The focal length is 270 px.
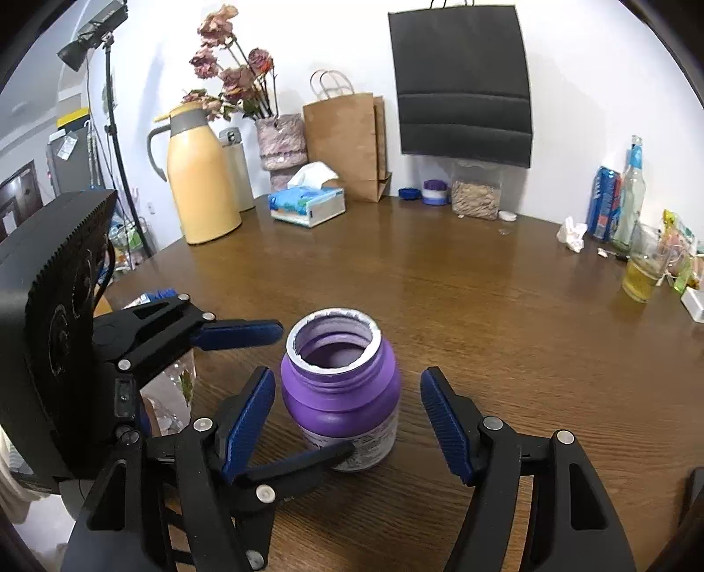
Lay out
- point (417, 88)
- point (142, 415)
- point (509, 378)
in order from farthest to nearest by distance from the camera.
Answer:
point (417, 88)
point (509, 378)
point (142, 415)

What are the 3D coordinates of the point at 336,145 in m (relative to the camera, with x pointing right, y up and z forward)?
(-0.025, 0.361, 0.569)

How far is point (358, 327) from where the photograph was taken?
0.431 feet

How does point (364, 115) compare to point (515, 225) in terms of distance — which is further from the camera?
point (364, 115)

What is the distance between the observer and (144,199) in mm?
1312

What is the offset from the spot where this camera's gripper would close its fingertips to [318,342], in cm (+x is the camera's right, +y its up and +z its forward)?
(-1.6, 1.4, 0.8)

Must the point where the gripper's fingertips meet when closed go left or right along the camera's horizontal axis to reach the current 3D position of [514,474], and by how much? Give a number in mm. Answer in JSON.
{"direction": "right", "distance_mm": 43}

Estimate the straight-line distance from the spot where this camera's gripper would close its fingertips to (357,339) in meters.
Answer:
0.018

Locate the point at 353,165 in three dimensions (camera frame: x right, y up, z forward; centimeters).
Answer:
(1.5, 30.6, 57.1)

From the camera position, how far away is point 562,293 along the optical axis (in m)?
0.269

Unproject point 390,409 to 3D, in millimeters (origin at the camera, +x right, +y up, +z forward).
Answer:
(20, -53, 119)

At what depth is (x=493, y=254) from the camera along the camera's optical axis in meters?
0.360

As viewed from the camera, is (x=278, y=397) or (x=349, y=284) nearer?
(x=278, y=397)

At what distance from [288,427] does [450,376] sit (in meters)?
0.135

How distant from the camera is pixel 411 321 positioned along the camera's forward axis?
265 millimetres

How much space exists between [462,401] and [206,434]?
89 mm

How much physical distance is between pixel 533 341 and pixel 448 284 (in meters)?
0.125

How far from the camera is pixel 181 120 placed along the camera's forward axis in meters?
0.378

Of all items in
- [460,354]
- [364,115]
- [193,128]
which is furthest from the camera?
[364,115]

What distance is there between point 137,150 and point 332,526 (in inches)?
73.79

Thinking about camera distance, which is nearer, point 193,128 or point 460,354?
point 460,354

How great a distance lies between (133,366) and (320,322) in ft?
0.319

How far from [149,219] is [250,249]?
5.088 feet

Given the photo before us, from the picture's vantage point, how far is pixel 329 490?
141 mm

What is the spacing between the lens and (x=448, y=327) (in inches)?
9.92

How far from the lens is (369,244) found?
41.4 centimetres

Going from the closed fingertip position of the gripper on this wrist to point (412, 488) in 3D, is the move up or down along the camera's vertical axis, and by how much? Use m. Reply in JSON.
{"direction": "down", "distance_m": 0.084}
